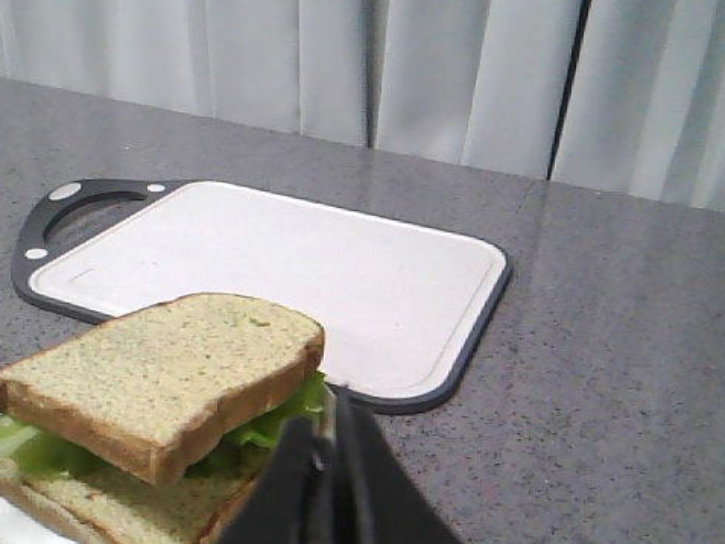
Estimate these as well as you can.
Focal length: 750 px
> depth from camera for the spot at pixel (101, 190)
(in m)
0.638 m
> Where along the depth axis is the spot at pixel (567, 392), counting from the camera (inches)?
18.2 in
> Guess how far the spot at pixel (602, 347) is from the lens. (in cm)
50.9 cm
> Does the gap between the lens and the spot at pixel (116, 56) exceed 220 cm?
no
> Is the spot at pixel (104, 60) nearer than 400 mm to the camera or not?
no
